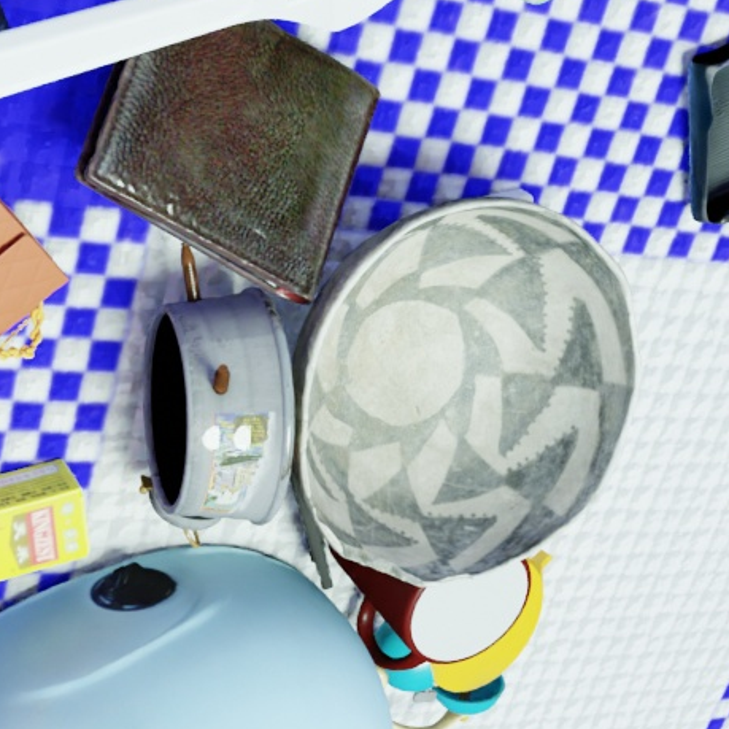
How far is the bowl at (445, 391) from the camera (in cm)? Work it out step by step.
Opposite edges: (464, 199), (464, 575)
Real size ≈ 17.3 cm
Size in pixels = 575 − 199 = 376 px
Focal length ≈ 1460 px
Distance = focal length × real size ÷ size in pixels = 1460 × 17.3 ÷ 376 = 67.2 cm
